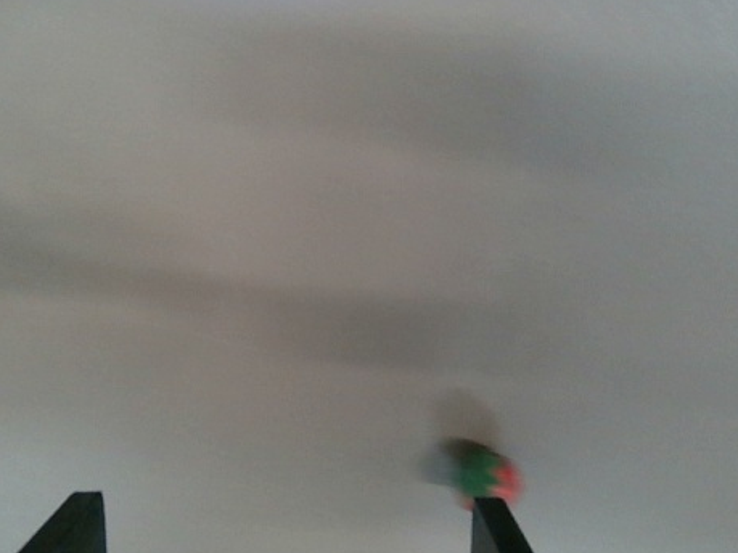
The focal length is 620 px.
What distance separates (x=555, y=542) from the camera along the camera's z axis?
0.374 metres

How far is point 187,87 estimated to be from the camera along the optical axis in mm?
229

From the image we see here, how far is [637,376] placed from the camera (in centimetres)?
31.9

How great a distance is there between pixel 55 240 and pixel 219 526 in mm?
183

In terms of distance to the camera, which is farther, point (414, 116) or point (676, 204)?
point (676, 204)

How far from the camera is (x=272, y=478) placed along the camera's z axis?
0.326m

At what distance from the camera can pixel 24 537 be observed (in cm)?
32.6

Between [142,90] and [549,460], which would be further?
[549,460]

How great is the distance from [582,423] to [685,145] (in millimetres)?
149

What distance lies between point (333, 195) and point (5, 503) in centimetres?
24.0

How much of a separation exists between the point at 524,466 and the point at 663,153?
6.96 inches

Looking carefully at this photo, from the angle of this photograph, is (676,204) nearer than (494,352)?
Yes

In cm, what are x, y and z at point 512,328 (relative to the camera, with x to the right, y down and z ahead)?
(6.7, 2.5, 29.7)

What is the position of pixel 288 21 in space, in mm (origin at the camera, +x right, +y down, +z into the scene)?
(-29, -92, 222)

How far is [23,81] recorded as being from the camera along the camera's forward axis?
0.723ft

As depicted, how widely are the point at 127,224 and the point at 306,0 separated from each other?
0.370 feet

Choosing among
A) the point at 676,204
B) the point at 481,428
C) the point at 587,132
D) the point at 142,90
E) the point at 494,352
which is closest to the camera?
the point at 142,90

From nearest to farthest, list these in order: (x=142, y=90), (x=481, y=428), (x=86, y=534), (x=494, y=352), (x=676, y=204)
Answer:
(x=86, y=534) → (x=142, y=90) → (x=676, y=204) → (x=494, y=352) → (x=481, y=428)

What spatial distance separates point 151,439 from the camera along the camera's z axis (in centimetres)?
30.4

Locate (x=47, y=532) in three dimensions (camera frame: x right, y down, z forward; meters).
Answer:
(-0.066, 0.053, 0.123)

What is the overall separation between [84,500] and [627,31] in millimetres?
239

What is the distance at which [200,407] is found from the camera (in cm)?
29.9

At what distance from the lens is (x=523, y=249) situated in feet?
0.911
